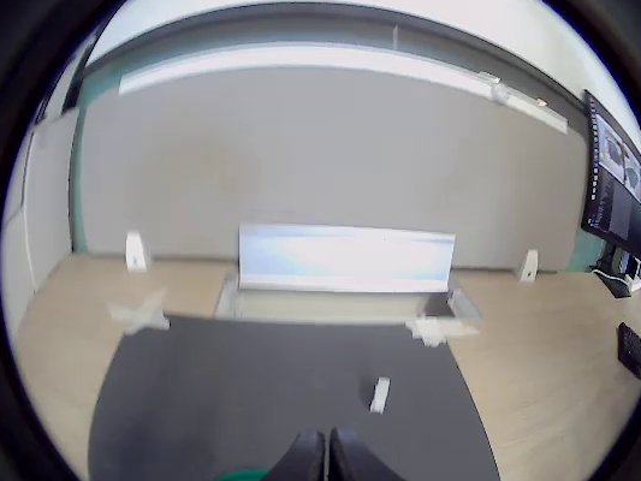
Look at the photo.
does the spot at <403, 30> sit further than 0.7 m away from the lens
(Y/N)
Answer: N.
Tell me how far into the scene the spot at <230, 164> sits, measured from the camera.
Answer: Around 44.2 cm.
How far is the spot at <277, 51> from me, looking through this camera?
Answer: Around 38.1 cm.
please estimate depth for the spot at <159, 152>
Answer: Around 42.3 cm.
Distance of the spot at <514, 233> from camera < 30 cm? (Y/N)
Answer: N.
